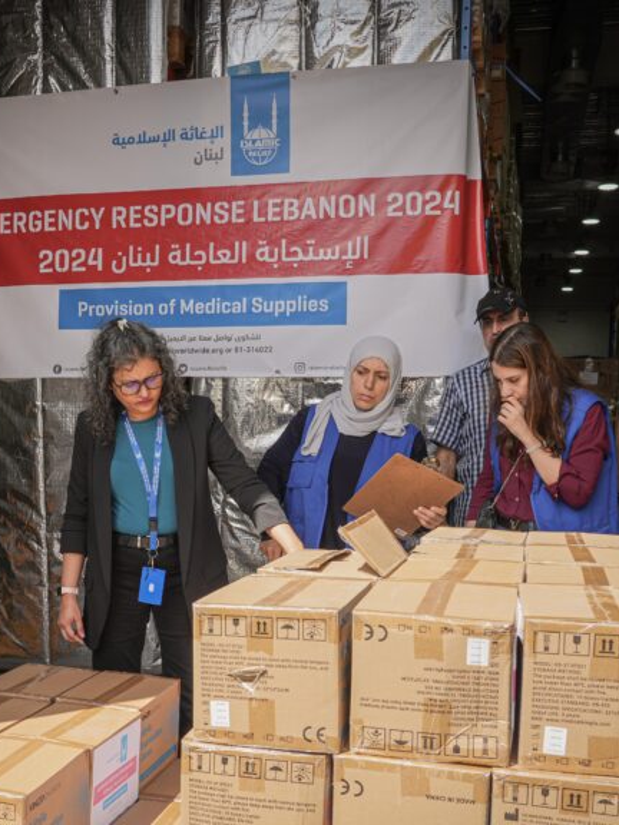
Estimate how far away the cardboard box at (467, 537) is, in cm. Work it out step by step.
Endpoints: (423, 535), (527, 536)
Real span ≈ 23.8 cm
Apparent span = √((527 - 423)² + (536 - 535)²) = 104 px
Focal length ≈ 880 px
Distance = focal length × real span / apparent span = 880 × 23.8 / 104 = 201.4 cm
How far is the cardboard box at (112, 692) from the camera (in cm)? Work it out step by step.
Endpoints: (94, 672), (175, 757)
Real span ≈ 26.2 cm
Apparent span = √((175 - 94)² + (757 - 672)²) = 117 px
Distance = focal length × real span / apparent span = 880 × 26.2 / 117 = 197.1 cm
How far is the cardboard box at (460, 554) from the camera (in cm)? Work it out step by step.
Endpoints: (413, 548), (524, 554)
Real span ≈ 22.6 cm
Apparent span = √((524 - 413)² + (554 - 548)²) = 111 px
Distance = focal length × real span / apparent span = 880 × 22.6 / 111 = 179.2 cm
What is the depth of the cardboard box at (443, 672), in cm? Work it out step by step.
Endpoints: (435, 580), (435, 761)
Real span ≈ 25.8 cm
Apparent span = 761 - 580 = 181 px
Distance = focal length × real span / apparent span = 880 × 25.8 / 181 = 125.4 cm
